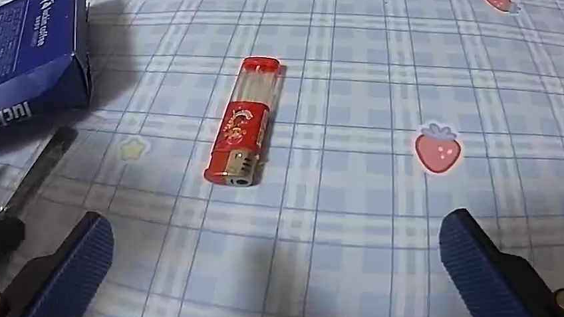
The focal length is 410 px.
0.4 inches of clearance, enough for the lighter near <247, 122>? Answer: no
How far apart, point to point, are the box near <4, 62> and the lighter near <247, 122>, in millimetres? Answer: 162 millimetres
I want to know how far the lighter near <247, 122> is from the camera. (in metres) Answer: 0.208 metres
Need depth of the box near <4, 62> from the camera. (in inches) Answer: 8.6 inches
